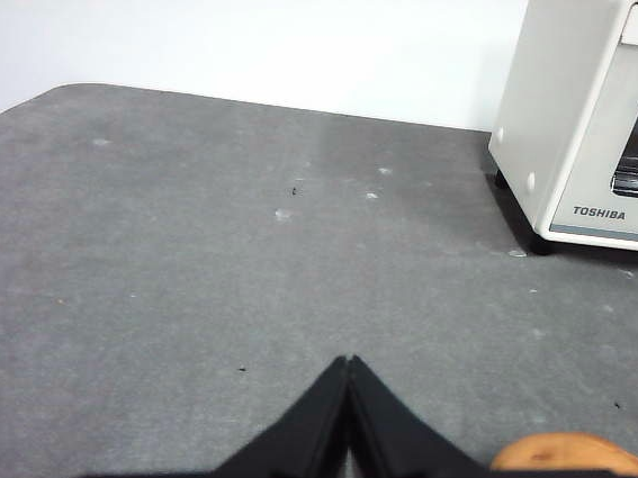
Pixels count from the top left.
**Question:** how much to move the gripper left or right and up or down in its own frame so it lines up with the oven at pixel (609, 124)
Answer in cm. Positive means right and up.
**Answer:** +18.3, +4.1

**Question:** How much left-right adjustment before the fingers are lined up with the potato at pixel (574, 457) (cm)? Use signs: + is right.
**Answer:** +9.1

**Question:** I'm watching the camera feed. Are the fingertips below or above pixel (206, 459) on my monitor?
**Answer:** above

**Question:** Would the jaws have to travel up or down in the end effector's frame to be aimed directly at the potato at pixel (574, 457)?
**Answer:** down

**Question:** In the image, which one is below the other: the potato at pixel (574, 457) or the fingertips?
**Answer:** the potato at pixel (574, 457)

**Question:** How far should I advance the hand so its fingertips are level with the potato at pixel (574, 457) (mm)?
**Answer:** 63

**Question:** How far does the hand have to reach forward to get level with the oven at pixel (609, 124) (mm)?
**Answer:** 269

